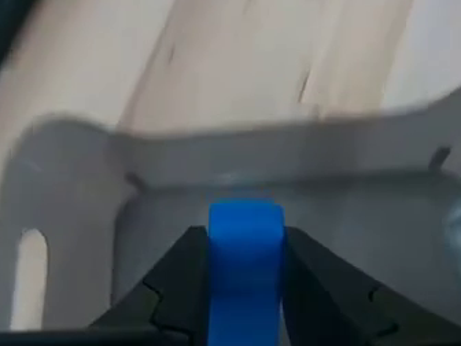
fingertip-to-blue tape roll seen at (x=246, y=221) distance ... 1.2 centimetres.
